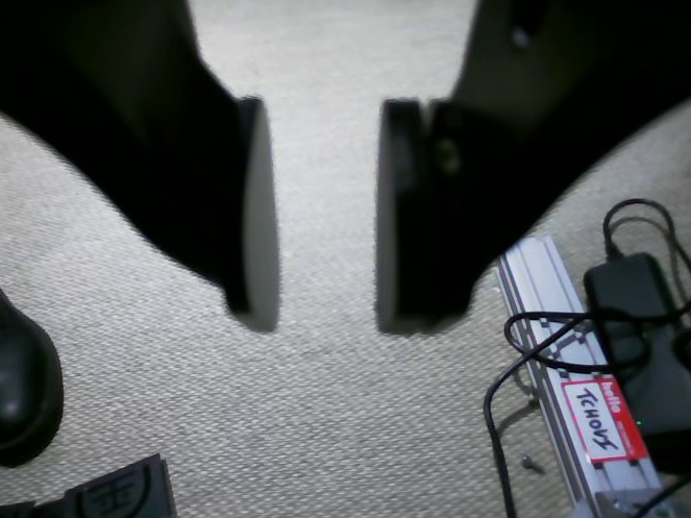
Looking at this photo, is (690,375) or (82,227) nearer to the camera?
(690,375)

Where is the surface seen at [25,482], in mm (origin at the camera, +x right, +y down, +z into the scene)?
(-331, 230, 573)

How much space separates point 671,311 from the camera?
649mm

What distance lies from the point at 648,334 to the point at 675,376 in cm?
5.2

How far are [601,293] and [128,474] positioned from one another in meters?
0.56

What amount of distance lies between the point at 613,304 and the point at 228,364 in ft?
1.49

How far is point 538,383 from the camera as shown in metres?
0.62

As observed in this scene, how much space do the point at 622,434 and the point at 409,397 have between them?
0.21 meters

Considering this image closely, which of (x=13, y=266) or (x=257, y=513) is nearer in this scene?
(x=257, y=513)

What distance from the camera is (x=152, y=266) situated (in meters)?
0.74

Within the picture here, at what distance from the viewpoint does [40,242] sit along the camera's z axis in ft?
2.57

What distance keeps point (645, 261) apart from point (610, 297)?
0.07 m

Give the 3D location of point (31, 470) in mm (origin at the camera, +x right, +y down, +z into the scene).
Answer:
(-329, 221, 580)

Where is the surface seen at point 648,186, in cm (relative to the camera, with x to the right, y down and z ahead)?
(44.3, -10.8, 82.4)

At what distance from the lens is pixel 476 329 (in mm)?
658

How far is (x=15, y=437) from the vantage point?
577 millimetres

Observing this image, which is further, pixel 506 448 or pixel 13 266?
pixel 13 266

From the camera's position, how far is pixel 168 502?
524 millimetres

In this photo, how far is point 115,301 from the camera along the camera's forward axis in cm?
70.7

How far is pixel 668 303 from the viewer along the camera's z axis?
0.65 m

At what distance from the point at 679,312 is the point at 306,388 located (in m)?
0.43
